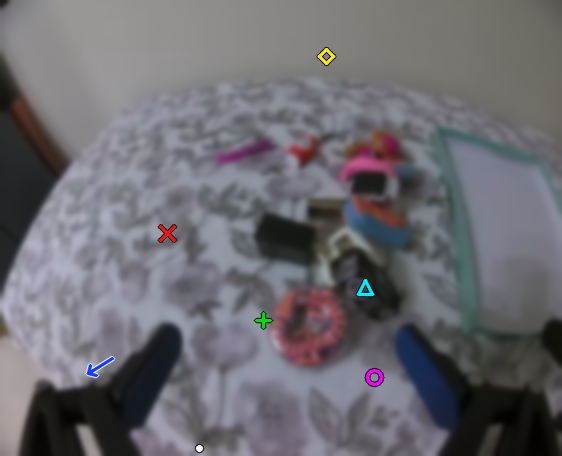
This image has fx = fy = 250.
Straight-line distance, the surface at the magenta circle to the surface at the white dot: 6.8 in.
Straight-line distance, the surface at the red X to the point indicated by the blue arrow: 8.4 in.
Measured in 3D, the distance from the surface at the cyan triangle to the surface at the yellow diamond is 20.2 in.
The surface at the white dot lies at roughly 6.1 in from the camera.
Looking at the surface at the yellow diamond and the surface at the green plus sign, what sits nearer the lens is the surface at the green plus sign.
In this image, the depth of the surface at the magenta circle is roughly 7.0 in.
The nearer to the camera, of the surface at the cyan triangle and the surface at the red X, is the surface at the cyan triangle.
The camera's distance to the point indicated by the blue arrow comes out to 8.0 in.
